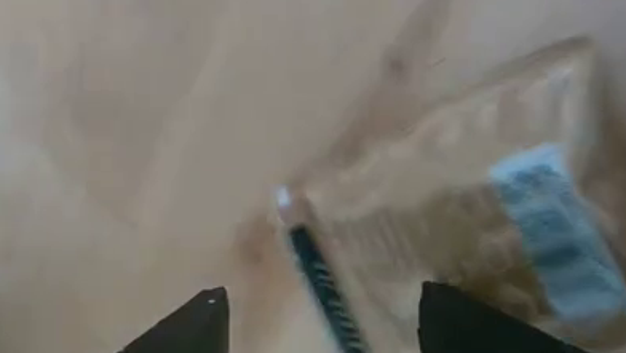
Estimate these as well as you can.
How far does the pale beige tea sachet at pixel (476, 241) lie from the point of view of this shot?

Somewhere near 113 millimetres.

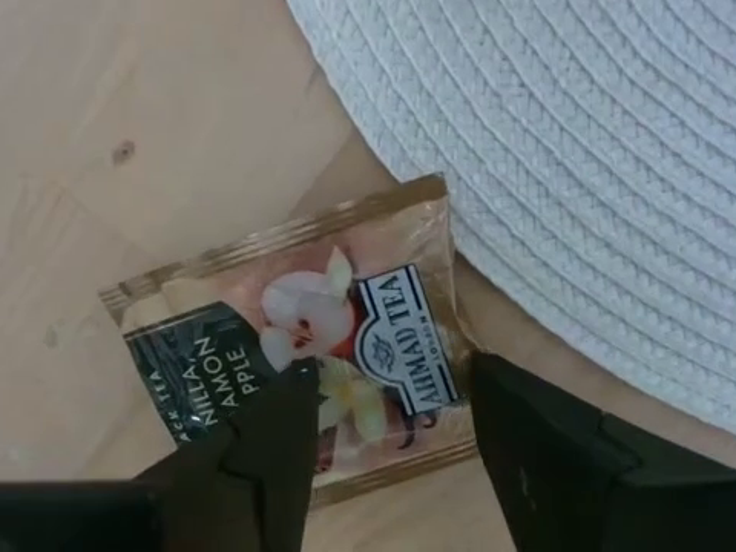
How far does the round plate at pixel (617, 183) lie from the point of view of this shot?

Somewhere near 108 millimetres.

